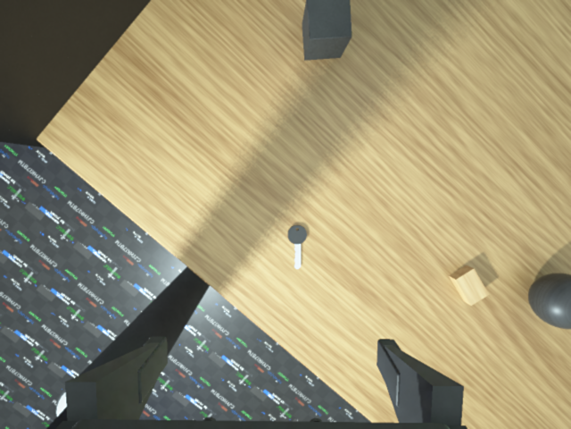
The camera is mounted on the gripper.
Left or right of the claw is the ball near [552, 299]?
Looks like right.

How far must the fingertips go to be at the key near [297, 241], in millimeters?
238mm away.

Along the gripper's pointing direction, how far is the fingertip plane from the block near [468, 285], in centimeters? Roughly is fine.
About 23cm.

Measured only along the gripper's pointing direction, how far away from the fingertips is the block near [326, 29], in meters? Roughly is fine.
Around 0.18m to go.

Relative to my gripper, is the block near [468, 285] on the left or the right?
Confirmed: right.

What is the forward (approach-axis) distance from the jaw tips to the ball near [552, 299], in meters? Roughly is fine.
0.20m forward.

